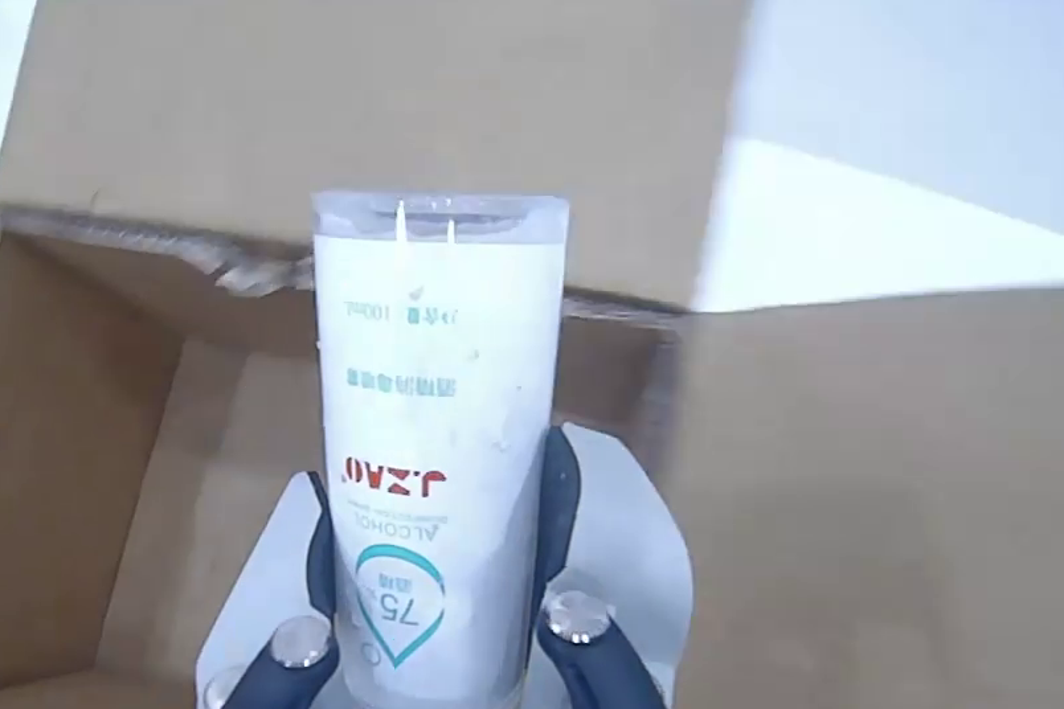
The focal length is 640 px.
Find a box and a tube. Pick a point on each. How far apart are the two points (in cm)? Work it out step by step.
Box: at (69, 495), depth ≈ 35.2 cm
Tube: at (426, 348), depth ≈ 9.0 cm
Difference across the image ≈ 22.3 cm
Depth difference = 35.2 − 9.0 = 26.2 cm
Distance = √(difference across the image² + depth difference²) = √(22.3² + 26.2²) = 34.4 cm
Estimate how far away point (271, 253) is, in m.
0.260
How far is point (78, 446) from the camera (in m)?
0.351
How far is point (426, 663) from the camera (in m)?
0.106
